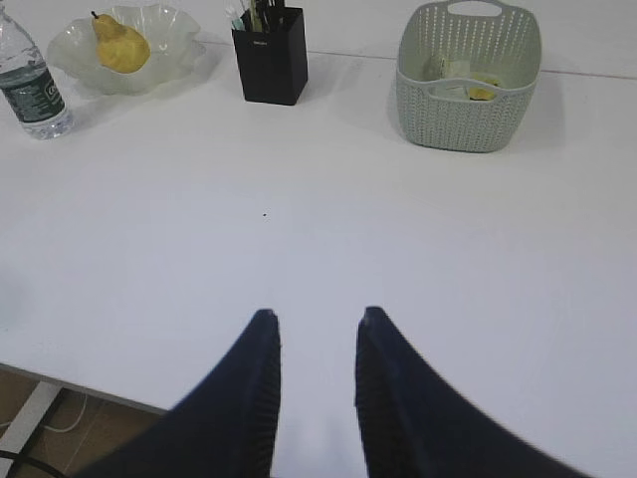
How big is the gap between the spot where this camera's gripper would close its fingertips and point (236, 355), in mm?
32

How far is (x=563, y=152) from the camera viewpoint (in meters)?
0.553

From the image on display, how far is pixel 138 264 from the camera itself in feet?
1.566

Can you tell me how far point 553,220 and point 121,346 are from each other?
1.364 feet

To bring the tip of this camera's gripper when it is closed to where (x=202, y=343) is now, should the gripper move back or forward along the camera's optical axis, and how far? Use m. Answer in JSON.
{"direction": "forward", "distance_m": 0.291}

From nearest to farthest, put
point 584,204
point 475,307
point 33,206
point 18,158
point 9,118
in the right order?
point 475,307 < point 584,204 < point 33,206 < point 18,158 < point 9,118

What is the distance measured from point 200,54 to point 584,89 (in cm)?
54.8

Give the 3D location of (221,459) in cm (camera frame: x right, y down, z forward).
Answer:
(-1.3, 3.0, 6.3)

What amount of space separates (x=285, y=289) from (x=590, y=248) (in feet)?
0.935

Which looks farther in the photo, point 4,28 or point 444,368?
point 4,28

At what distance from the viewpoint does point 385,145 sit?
582mm

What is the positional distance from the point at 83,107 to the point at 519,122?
1.870 ft

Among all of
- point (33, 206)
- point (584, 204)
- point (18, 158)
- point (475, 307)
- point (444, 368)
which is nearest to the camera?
point (444, 368)

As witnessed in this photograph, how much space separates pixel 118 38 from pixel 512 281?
61.2 cm

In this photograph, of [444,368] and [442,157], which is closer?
[444,368]

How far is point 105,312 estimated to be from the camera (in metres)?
0.441

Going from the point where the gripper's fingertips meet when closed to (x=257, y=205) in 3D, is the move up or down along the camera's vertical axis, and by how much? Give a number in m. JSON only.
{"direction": "up", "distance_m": 0.041}

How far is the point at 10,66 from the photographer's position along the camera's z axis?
22.00 inches

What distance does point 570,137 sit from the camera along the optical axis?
572mm

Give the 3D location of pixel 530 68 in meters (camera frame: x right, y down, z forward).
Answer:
(0.254, -0.184, 0.596)

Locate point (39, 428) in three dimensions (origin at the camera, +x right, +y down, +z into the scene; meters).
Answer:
(-0.617, 0.457, 1.079)

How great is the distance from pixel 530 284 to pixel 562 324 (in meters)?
0.043

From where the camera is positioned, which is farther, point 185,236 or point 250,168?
point 250,168

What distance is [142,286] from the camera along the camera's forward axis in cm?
45.8

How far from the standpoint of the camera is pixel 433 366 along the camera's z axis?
385mm

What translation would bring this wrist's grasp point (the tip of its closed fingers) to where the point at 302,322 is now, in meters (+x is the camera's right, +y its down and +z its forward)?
(-0.015, 0.062, 0.299)

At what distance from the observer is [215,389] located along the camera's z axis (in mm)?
82
